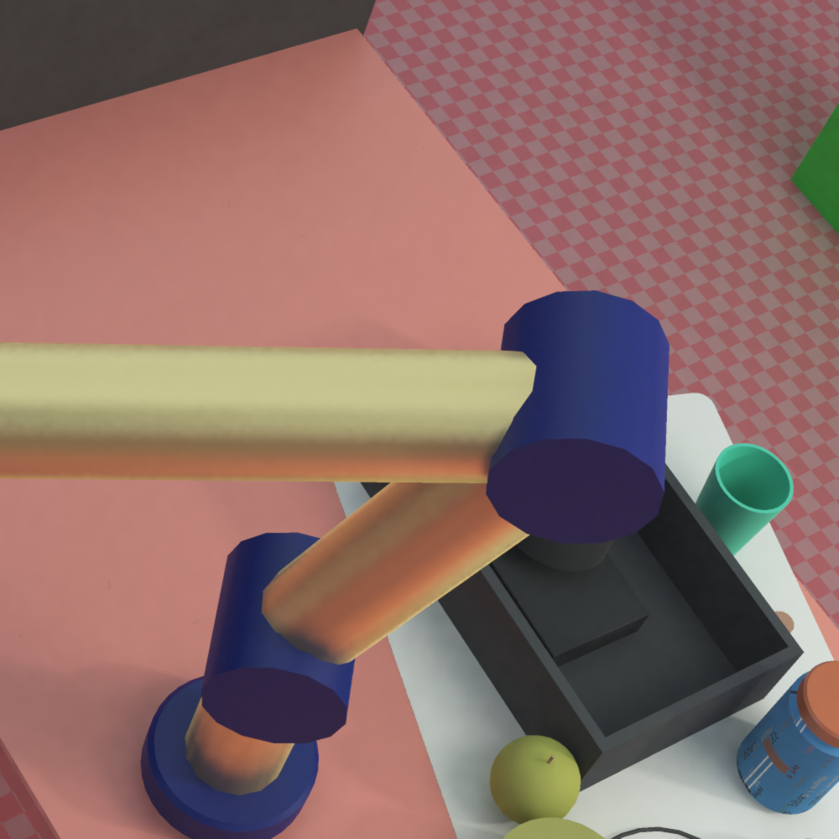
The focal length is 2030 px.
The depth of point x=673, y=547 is 1.6 m.
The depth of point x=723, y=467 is 1.6 m.
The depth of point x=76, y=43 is 1.7 m.
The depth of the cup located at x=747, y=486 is 1.6 m.
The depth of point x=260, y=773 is 1.4 m.
